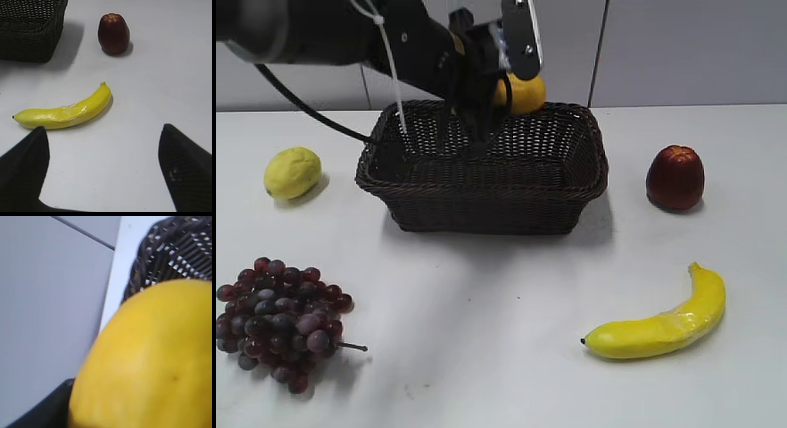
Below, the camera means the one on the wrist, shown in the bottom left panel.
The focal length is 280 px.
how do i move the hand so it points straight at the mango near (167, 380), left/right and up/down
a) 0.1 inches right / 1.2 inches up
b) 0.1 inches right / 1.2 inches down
a
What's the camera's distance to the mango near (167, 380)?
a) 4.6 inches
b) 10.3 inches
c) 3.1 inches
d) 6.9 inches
c
